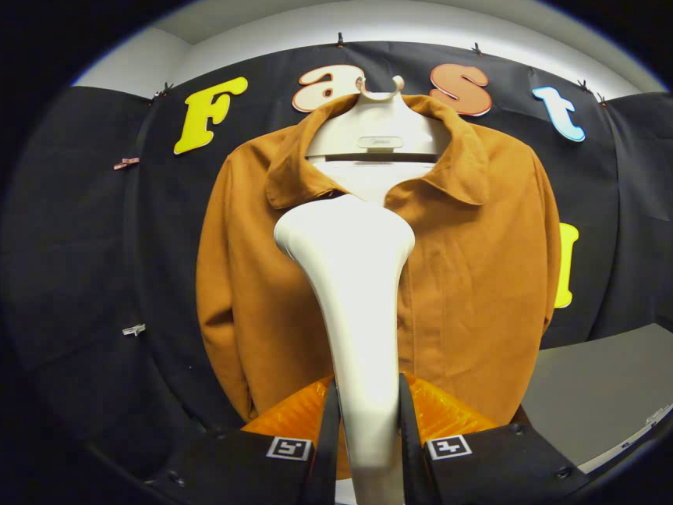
<question>At what distance from the camera does the point at (538, 231) appear?
[A] 21.4 centimetres
[B] 13.8 centimetres</question>
<answer>A</answer>
<question>How far does the brown jacket located at (474, 289) lie from the point of view of this shot?
[A] 109.5 centimetres
[B] 22.9 centimetres
[C] 10.4 centimetres
[D] 50.1 centimetres</question>
<answer>B</answer>
<question>What's the depth to the point at (261, 189)?
[A] 14.8 centimetres
[B] 26.7 centimetres
[C] 48.0 centimetres
[D] 86.4 centimetres</question>
<answer>B</answer>
<question>Estimate the distance from the camera to the point at (452, 126).
[A] 35.7 centimetres
[B] 21.6 centimetres
[C] 7.8 centimetres
[D] 13.0 centimetres</question>
<answer>B</answer>
<question>Is the camera more than 60 centimetres away from the point at (470, 215)?
[A] No
[B] Yes</question>
<answer>A</answer>
<question>Where along the depth axis is the point at (307, 323), counting from the camera?
[A] 74.5 centimetres
[B] 43.4 centimetres
[C] 25.3 centimetres</question>
<answer>C</answer>
<question>What's the straight distance from the brown jacket located at (474, 289) over to the point at (269, 97)?
[A] 177.2 centimetres
[B] 81.1 centimetres</question>
<answer>B</answer>
